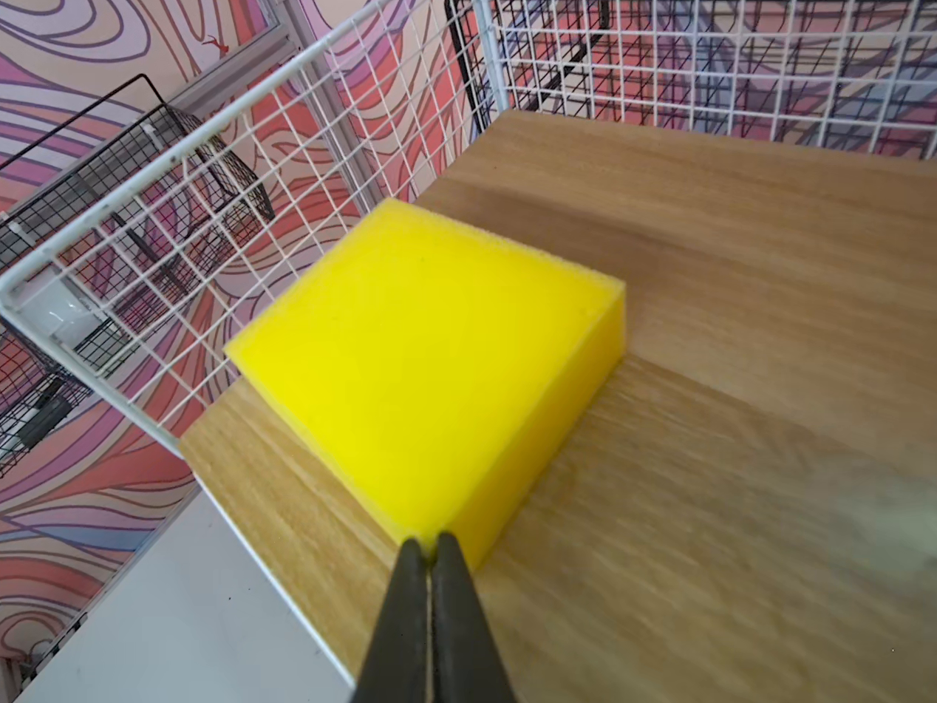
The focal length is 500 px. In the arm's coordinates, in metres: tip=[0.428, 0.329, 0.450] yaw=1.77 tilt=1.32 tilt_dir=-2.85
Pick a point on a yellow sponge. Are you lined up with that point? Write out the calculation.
Yellow sponge: at (432, 355)
Spot straight below the gripper: (443, 600)
Error right in the picture ≈ 0.007 m, after correcting for the viewing angle (in raw pixels, the point is left of the landing spot)
Error up in the picture ≈ 0.039 m
Picture right, in the arm's axes = (cos(yaw), sin(yaw)) = (cos(1.77), sin(1.77)) = (-0.198, 0.980)
Picture up, in the arm's axes = (-sin(yaw), cos(yaw)) = (-0.980, -0.198)
Move = error right · picture right + error up · picture up = 0.007 · (-0.198, 0.980) + 0.039 · (-0.980, -0.198) = (-0.040, -0.001) m
Goal = tip + move = (0.428, 0.329) + (-0.040, -0.001) = (0.388, 0.328) m
Distance to move = √((-0.040)² + (-0.001)²) = 0.040 m
Lined up (within 0.02 m)? 0.040 ≥ 0.02, so no
